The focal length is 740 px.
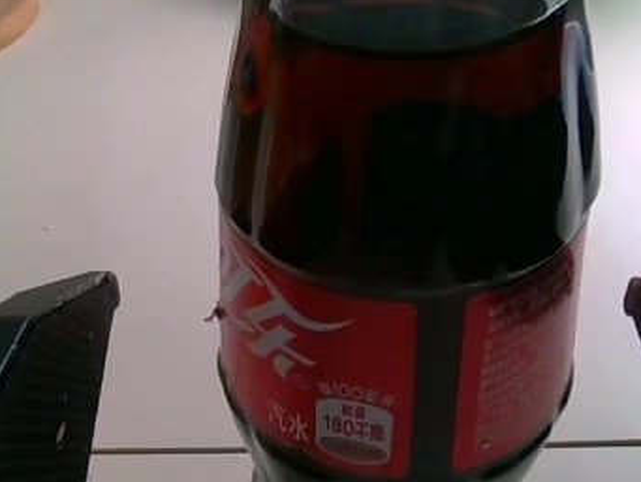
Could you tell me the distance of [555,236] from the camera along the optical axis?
0.09m

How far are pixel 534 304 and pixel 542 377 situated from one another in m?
0.01

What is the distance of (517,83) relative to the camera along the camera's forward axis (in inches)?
3.08

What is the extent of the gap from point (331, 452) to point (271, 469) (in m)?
0.02

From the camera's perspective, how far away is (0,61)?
0.36 m

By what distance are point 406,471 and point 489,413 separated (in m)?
0.01

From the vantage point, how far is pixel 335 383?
94mm

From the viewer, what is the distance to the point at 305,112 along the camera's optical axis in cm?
8.1

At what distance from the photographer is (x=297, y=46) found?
0.262 feet

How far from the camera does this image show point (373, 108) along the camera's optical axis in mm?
78

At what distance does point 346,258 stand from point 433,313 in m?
0.01

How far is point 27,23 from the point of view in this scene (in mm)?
385

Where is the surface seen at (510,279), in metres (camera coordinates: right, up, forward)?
(0.021, -0.004, 0.084)

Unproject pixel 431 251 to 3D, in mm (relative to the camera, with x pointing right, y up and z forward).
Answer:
(12, -1, 81)

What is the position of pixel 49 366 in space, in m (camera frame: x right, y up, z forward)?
(-0.028, -0.013, 0.075)

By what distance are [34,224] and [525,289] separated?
0.21 m

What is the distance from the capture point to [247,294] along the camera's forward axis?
0.10 meters

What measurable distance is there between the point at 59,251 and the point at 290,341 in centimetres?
17.3
